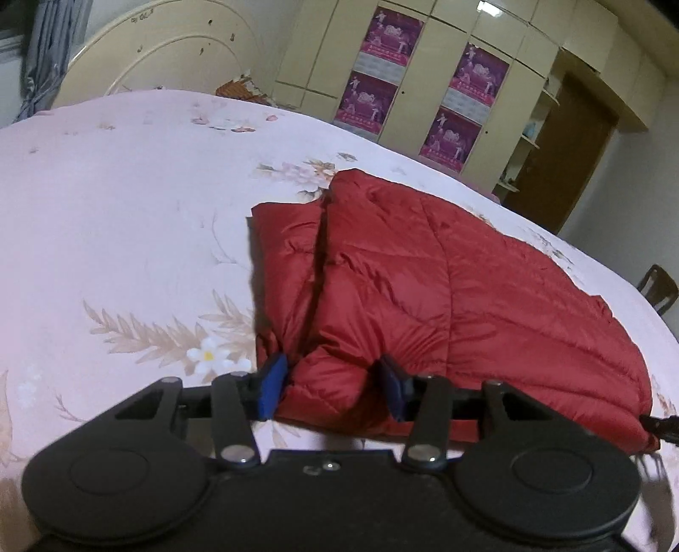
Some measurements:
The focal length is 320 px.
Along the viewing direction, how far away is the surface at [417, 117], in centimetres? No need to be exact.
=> 216 cm
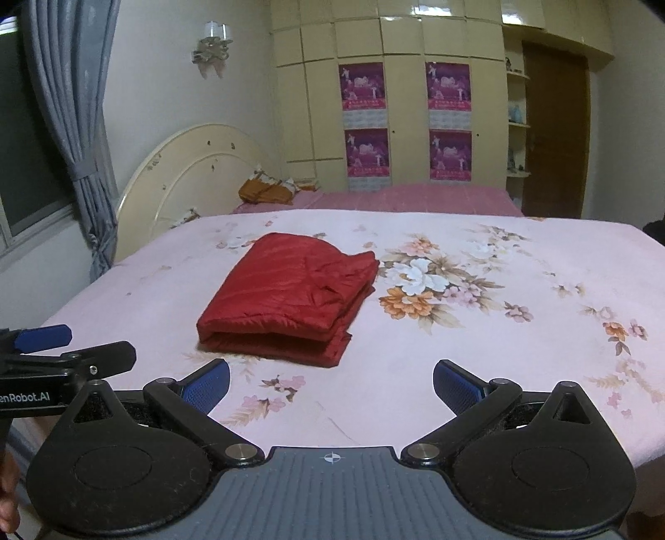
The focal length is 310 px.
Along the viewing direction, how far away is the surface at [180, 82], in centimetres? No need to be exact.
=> 129 cm
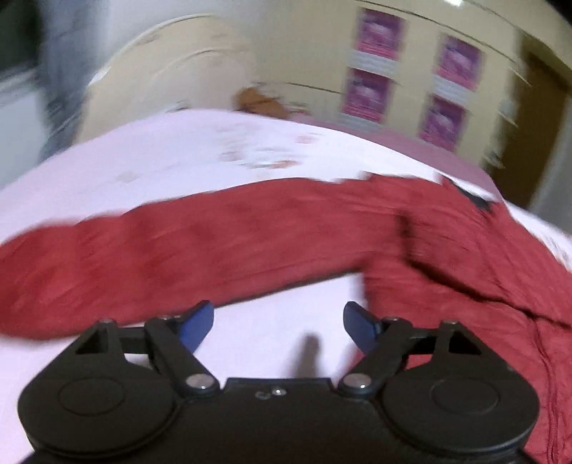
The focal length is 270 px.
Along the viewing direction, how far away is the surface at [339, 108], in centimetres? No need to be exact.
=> 215 cm
